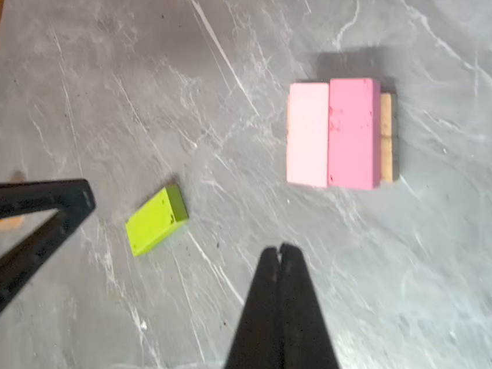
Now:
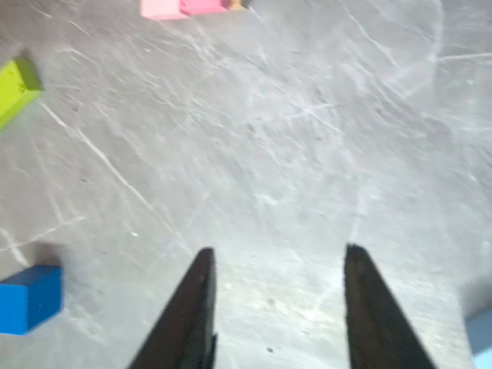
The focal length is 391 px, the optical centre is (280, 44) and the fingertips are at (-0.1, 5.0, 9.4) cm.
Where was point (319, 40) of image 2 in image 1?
[489, 235]
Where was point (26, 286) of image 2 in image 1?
out of view
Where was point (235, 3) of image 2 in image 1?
[386, 178]
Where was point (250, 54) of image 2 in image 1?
[402, 232]
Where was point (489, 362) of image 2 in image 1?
out of view
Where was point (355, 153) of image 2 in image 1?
out of view
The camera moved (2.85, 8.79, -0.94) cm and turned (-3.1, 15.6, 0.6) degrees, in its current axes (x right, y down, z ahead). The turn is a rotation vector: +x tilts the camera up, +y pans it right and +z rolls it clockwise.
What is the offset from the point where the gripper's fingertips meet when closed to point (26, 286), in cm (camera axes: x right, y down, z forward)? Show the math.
Same point in image 1: out of view, so can't triangulate
Depth ≈ 26.4 cm
Right of the camera ≈ -17.2 cm
Down from the camera ≈ 15.3 cm
From the fingertips = (right, down, depth) - fingertips = (-17.2, 15.3, 26.4) - (-0.1, 5.0, 9.4) = (-17.1, 10.3, 17.0) cm
Is that point where the fingertips would close? no
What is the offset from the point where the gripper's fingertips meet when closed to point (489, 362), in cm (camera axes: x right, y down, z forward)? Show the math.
Same point in image 1: out of view, so can't triangulate
Depth ≈ 18.1 cm
Right of the camera ≈ 9.7 cm
Down from the camera ≈ 13.8 cm
From the fingertips = (right, down, depth) - fingertips = (9.7, 13.8, 18.1) - (-0.1, 5.0, 9.4) = (9.8, 8.8, 8.7) cm
Is that point where the fingertips would close? no
